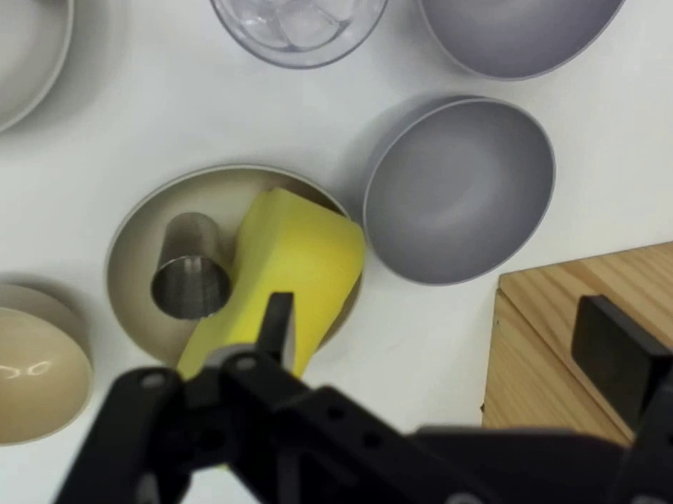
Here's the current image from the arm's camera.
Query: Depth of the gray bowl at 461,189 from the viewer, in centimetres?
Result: 51.1 cm
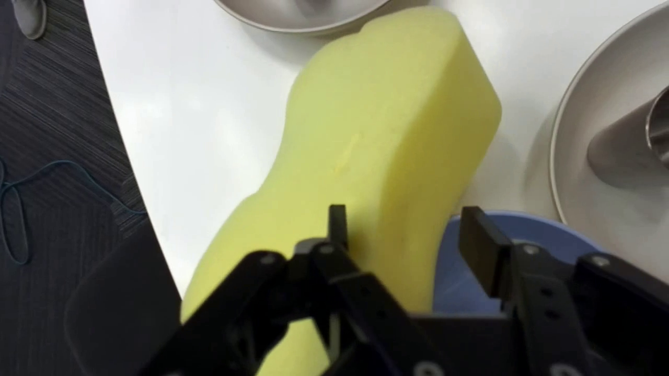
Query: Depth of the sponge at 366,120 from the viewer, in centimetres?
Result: 19.2 cm
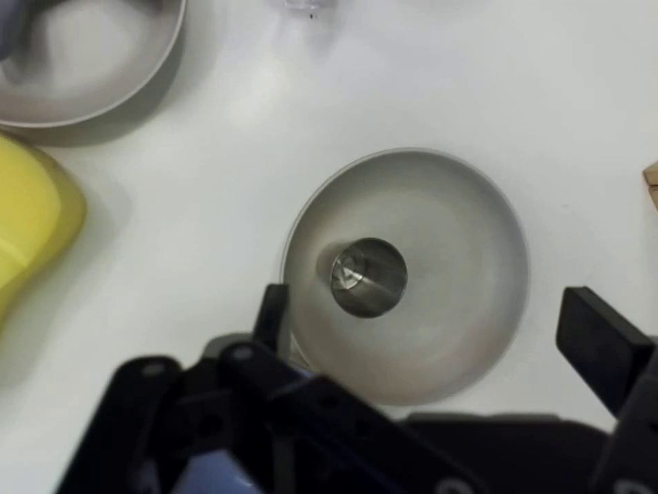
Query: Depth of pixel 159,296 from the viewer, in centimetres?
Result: 43.3 cm
